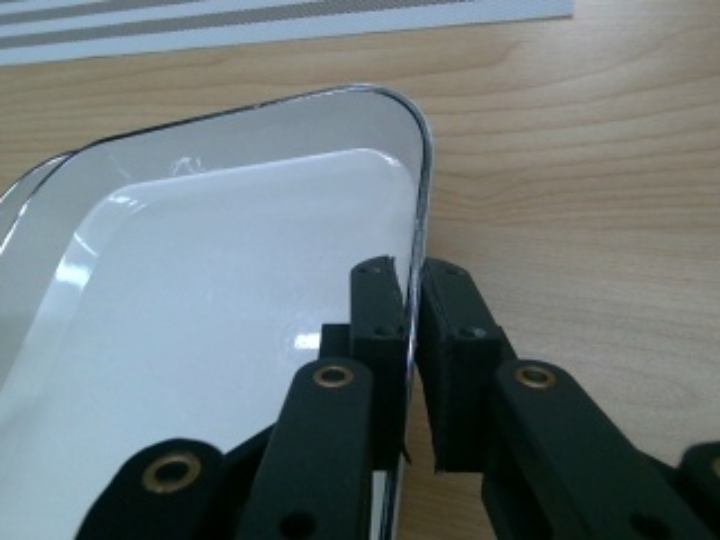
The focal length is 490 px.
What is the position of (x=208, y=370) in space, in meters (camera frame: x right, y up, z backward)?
(-0.044, -0.029, -0.141)

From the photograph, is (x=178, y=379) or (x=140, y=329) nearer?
(x=178, y=379)

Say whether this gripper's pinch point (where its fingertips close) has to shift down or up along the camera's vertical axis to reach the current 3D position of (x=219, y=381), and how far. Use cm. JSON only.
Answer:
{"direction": "down", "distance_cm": 2.4}

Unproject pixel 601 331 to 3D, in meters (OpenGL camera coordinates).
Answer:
(0.066, -0.017, -0.132)

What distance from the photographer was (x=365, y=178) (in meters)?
0.148

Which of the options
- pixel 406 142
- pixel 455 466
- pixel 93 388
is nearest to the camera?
pixel 455 466

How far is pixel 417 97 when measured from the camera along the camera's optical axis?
0.620ft

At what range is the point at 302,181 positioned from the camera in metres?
0.162

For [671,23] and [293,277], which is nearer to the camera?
[293,277]

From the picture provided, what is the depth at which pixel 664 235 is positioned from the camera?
0.140 meters

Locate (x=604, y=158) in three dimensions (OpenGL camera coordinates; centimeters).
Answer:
(7.9, 3.6, -15.7)

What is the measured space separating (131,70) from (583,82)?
21.0cm

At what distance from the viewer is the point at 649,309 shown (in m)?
0.132

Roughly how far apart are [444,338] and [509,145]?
0.115m

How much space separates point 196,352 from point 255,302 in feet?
0.076

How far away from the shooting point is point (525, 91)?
177 millimetres

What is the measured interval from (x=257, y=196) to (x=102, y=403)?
82 millimetres

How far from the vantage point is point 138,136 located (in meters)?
0.176

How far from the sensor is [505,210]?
6.18 inches

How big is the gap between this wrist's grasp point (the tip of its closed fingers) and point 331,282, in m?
0.030

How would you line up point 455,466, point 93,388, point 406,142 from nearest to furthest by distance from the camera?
point 455,466 → point 406,142 → point 93,388

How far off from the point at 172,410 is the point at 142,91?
16.7cm

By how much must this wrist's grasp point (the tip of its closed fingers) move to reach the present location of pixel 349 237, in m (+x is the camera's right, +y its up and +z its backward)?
(-0.013, 0.016, -0.029)

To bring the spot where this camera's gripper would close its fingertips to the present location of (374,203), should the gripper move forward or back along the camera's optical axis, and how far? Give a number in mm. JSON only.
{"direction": "forward", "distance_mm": 29}

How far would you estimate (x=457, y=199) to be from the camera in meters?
0.163

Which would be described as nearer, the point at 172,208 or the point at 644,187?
the point at 644,187

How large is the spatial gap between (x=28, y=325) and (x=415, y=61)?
0.178 meters
